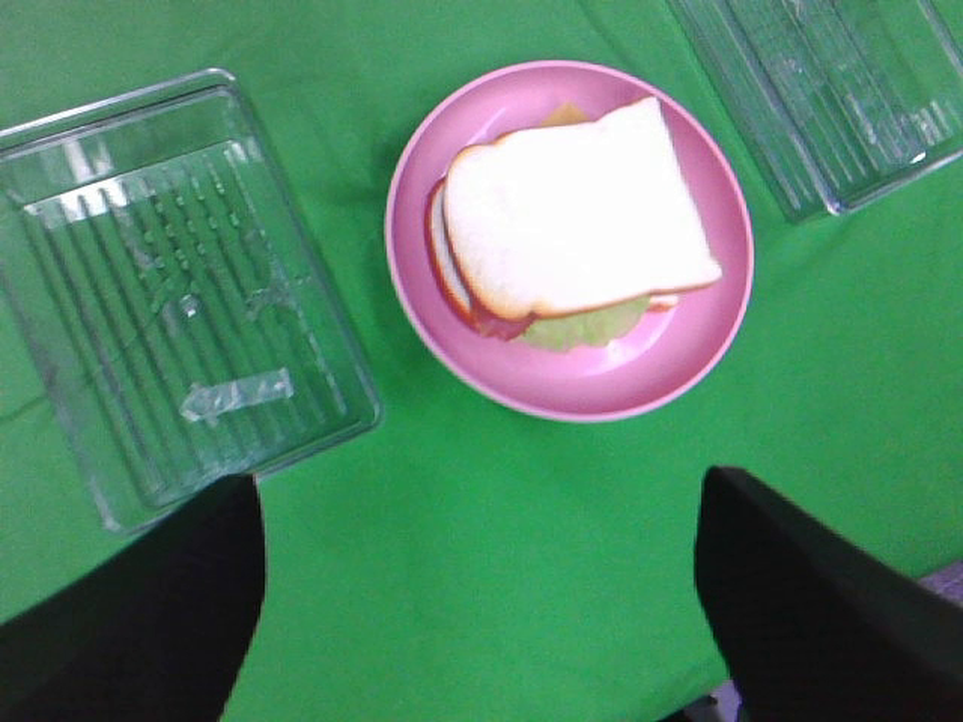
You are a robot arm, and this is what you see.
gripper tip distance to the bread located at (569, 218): 0.279 m
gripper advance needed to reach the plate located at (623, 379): 0.280 m
